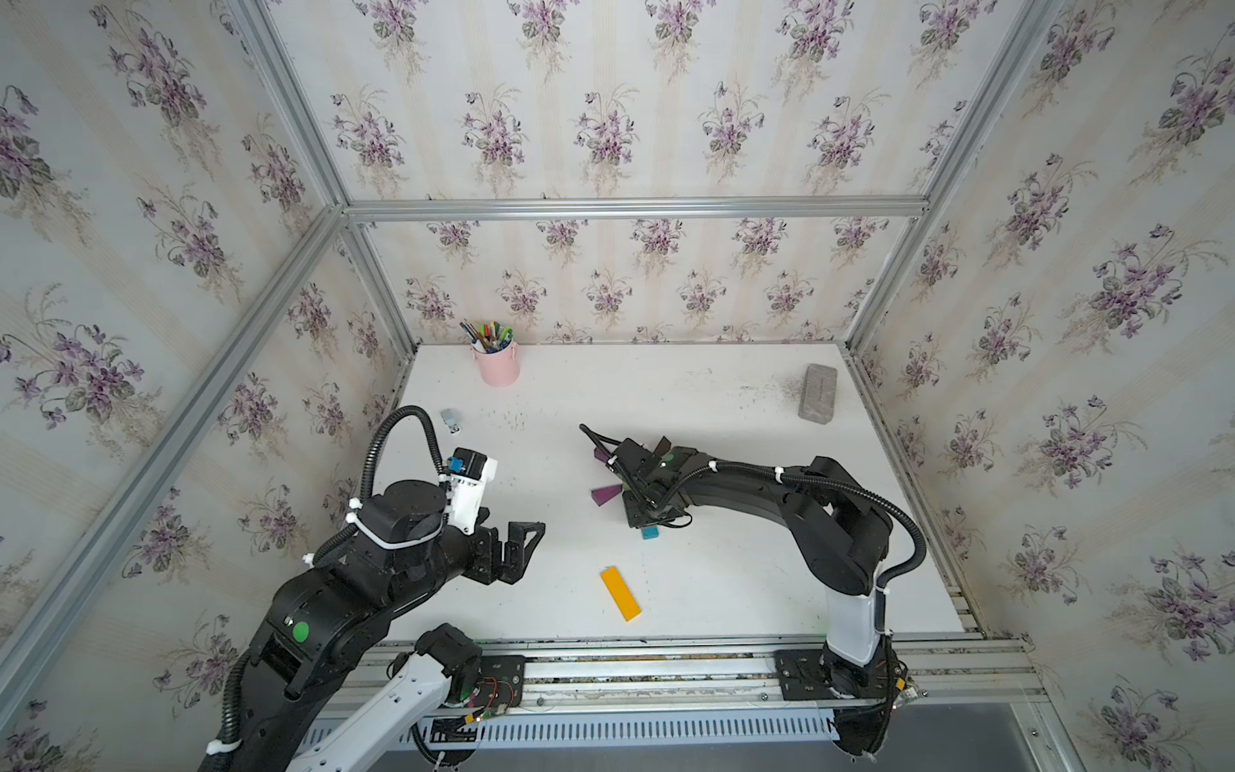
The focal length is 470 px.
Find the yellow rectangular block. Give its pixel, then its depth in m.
(626, 605), 0.820 m
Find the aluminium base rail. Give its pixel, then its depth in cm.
(698, 697), 73.4 cm
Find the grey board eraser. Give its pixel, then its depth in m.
(819, 386), 1.104 m
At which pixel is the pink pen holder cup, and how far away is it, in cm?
(498, 374), 112.9 cm
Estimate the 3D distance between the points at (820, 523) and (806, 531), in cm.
1.7
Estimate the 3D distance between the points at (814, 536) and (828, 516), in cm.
2.7
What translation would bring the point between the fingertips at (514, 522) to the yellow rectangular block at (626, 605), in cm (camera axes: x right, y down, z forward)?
15.3, 19.9, 19.1
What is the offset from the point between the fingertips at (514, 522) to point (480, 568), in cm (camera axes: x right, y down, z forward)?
-1.6, 2.3, -10.0
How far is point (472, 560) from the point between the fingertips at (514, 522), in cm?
10.5
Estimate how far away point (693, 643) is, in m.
0.80
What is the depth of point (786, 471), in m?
0.54
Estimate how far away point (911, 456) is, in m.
1.06
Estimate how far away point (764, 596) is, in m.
0.83
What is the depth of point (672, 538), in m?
0.90
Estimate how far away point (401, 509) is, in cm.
42.0
